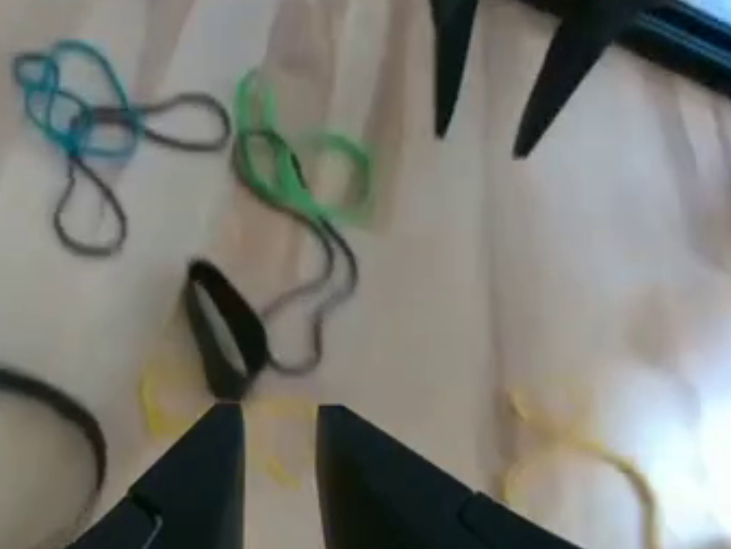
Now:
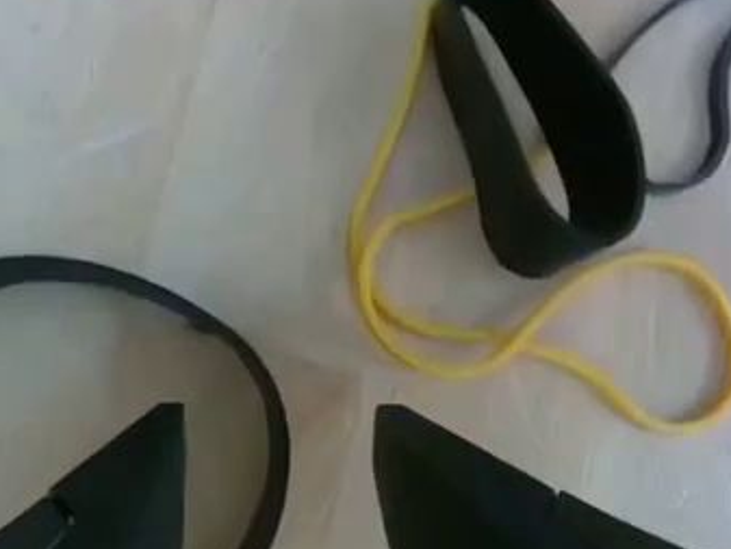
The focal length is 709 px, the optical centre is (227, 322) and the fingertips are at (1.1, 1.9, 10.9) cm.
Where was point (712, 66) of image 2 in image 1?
[314, 323]
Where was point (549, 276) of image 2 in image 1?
[240, 406]
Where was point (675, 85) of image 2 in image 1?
[298, 329]
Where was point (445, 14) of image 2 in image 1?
[188, 285]
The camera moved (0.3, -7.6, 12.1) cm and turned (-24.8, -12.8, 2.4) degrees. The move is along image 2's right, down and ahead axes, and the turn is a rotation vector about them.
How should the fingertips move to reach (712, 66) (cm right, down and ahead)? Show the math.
Match in image 1: (314, 323)
Lens distortion: small
With the camera's turn undone = (314, 323) rotated by (24.8, 12.8, -2.4) degrees = (496, -24)
Disparity in x = 496 - 712 = -216 px
Pixels from centre = 496 - 227 = 269 px
Depth = (focal length × move right - pixels from centre × move ahead) / disparity = (709 × 0.3 - 269 × 12.1) / (-216) = (212.7 - 3254.9) / (-216) = -3042.2 / (-216) = 14.1 cm
Right of the camera ≈ 9.8 cm
Down from the camera ≈ -5.2 cm
Offset = (right, down, depth) - fingertips = (9.8, -5.2, 14.1) - (1.1, 1.9, 10.9) = (8.7, -7.1, 3.2) cm
Between the fingers? no
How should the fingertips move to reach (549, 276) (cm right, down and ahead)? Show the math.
Match in image 1: (240, 406)
Lens distortion: small
With the camera's turn undone = (240, 406) rotated by (24.8, 12.8, -2.4) degrees = (406, 83)
Disparity in y = 83 - 276 = -193 px
Pixels from centre = 83 - 322 = -239 px
Depth = (focal length × move down - pixels from centre × move ahead) / disparity = (709 × (-7.6) - (-239) × 12.1) / (-193) = (-5388.4 - (-2891.9)) / (-193) = -2496.5 / (-193) = 12.9 cm
Right of the camera = (x - centre x) × depth / focal length = (549 - 227) × 12.9 / 709 = 5.9 cm
Down from the camera = (y - centre y) × depth / focal length = (276 - 322) × 12.9 / 709 = -0.8 cm
Offset = (right, down, depth) - fingertips = (5.9, -0.8, 12.9) - (1.1, 1.9, 10.9) = (4.8, -2.7, 2.0) cm
Between the fingers? no
